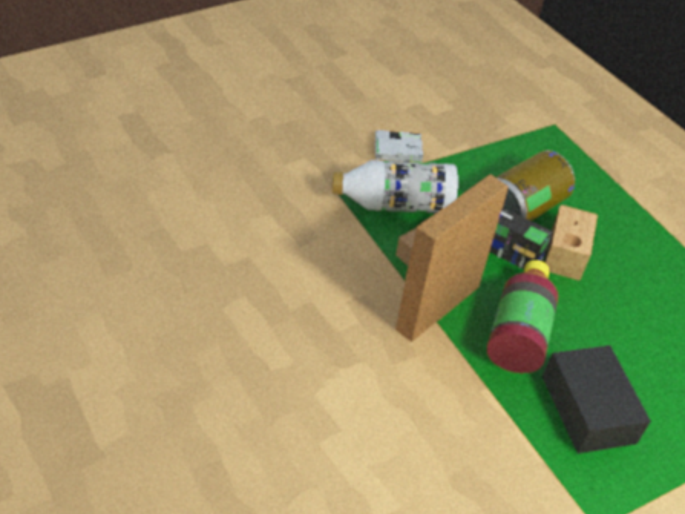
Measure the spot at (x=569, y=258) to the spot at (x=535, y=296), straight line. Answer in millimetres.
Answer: 128
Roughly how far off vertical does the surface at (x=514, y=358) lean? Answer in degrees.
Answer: 0
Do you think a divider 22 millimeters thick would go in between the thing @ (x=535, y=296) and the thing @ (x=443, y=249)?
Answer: Yes
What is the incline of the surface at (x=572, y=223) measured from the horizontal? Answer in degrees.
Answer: 1
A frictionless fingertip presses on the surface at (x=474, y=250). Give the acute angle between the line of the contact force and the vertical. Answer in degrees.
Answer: 90
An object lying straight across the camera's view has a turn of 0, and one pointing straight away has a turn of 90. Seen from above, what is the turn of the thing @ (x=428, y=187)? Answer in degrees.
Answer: 1
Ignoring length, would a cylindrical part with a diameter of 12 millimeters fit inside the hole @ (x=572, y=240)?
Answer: Yes
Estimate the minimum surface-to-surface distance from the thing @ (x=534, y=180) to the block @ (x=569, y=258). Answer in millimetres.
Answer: 15
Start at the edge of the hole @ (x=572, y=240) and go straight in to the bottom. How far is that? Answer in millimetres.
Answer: 15
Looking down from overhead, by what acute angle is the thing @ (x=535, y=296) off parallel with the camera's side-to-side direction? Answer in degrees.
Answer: 72
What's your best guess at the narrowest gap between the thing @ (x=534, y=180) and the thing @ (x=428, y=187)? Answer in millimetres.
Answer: 43
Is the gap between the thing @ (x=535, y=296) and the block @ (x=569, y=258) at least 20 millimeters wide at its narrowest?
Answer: Yes
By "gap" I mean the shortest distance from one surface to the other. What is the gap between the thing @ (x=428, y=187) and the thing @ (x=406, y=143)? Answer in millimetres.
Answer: 61
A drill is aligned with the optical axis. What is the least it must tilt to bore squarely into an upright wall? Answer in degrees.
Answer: 45
